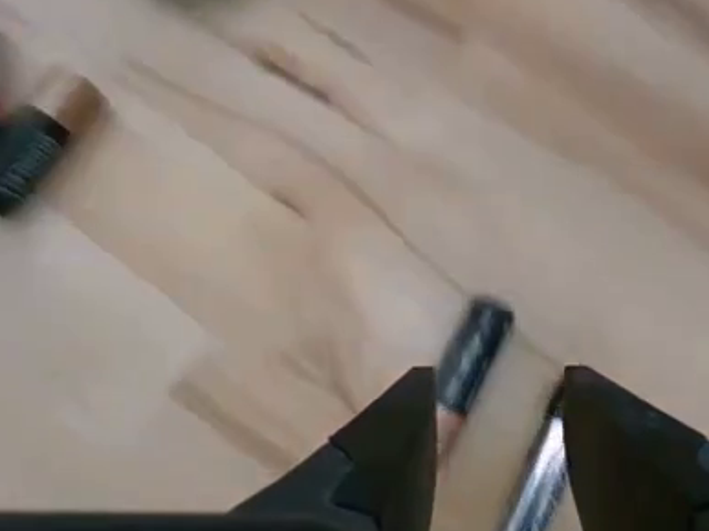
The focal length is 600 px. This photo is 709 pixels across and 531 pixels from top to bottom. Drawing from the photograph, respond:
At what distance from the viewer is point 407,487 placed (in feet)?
0.25

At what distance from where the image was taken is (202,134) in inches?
7.90

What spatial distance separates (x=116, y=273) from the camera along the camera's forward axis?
189 millimetres

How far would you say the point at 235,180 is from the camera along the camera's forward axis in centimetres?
19.5

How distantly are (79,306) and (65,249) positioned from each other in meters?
0.02

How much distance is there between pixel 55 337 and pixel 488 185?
0.14 meters

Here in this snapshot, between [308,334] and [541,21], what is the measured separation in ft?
0.44

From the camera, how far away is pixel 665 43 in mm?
198

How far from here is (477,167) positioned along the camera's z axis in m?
0.19

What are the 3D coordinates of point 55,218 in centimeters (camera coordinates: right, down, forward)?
(-9.0, -1.4, 19.6)

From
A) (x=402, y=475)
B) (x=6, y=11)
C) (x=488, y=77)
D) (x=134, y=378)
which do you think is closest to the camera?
(x=402, y=475)

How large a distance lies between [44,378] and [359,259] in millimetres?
96

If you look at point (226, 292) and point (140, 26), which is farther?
point (140, 26)

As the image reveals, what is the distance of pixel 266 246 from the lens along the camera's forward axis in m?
0.19

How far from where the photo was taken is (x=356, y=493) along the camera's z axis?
6.2 cm

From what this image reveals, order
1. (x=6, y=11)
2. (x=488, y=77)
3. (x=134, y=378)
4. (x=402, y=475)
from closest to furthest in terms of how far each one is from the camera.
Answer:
(x=402, y=475)
(x=134, y=378)
(x=488, y=77)
(x=6, y=11)

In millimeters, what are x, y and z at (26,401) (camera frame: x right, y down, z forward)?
(-91, 39, 180)

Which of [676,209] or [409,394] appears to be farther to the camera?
[676,209]

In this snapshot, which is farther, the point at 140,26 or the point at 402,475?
the point at 140,26

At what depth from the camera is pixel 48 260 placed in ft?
0.63

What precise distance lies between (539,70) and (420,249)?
3.02 inches

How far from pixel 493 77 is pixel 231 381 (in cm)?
12.9

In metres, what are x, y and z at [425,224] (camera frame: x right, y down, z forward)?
(0.023, -0.013, 0.185)
